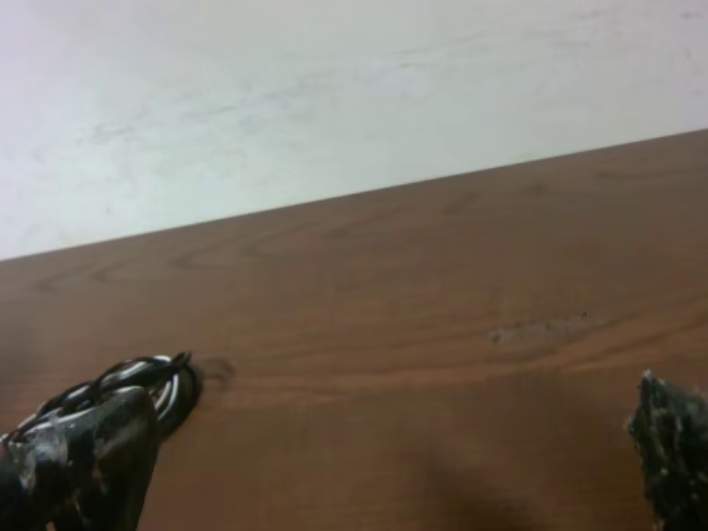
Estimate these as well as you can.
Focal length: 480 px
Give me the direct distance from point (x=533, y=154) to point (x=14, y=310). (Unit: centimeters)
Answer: Roughly 62.9 cm.
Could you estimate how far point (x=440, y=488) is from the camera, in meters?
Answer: Roughly 0.254 m.
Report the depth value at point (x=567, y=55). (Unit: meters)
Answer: Roughly 0.490 m.
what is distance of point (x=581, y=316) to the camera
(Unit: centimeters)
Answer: Roughly 33.0 cm.
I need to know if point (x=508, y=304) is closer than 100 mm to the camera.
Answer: No.
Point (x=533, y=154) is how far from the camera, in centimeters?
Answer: Roughly 55.1 cm.
